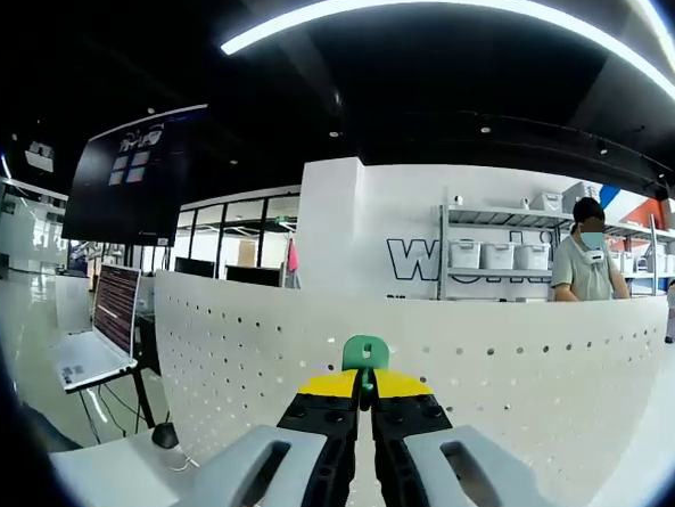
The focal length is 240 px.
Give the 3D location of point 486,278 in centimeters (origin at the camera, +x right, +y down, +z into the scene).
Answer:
(160.9, 27.0, 225.2)

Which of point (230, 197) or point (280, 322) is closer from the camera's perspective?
point (280, 322)

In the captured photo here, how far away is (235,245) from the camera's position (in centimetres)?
420.8

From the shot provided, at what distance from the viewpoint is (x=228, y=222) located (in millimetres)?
4335

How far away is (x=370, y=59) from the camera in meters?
1.588

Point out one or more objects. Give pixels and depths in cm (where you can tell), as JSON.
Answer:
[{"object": "dark screen", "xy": [131, 178]}, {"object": "plate", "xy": [494, 375], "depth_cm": 13.9}, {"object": "green hook", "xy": [364, 352], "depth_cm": 11.7}, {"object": "laptop", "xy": [97, 329]}, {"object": "person", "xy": [581, 268]}]

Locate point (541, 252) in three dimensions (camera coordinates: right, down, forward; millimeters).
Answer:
(1821, -20, 1603)

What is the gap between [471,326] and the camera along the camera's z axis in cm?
15.1

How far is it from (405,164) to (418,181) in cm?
29.0

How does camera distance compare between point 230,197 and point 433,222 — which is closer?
point 433,222

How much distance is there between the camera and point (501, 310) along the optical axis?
0.473ft

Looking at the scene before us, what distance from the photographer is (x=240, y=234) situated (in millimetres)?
4200

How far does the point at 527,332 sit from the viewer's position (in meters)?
0.134

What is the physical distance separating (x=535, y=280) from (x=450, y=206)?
1.415 meters

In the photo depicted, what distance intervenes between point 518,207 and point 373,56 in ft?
7.262

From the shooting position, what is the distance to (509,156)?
2190 mm

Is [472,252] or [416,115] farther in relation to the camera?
[416,115]

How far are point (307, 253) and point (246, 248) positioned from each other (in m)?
1.833
